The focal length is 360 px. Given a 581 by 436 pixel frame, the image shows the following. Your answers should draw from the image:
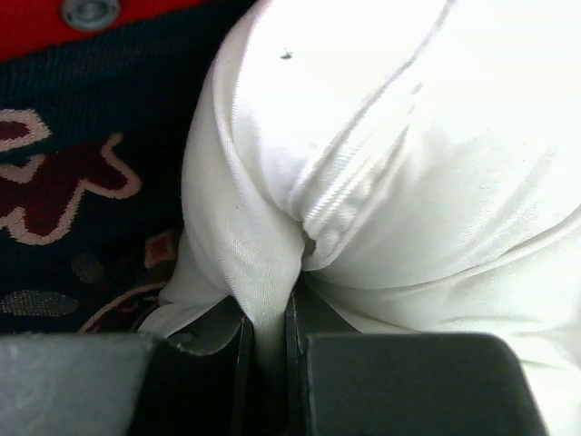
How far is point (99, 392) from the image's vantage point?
0.030 metres

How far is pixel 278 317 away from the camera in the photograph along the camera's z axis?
92mm

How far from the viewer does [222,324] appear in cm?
8.2

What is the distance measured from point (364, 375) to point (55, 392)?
0.027 metres

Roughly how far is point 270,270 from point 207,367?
0.176ft

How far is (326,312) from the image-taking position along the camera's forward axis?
9.0cm

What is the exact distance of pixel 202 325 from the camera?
3.19 inches

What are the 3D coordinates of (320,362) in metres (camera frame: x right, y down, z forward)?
(0.002, 0.013, 0.032)

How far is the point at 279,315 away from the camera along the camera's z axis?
0.302ft

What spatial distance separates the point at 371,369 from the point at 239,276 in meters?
0.070

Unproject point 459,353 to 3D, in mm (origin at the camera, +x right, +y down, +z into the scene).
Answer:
(15, 12, 33)

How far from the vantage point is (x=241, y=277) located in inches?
3.87

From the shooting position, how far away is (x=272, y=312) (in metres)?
0.093
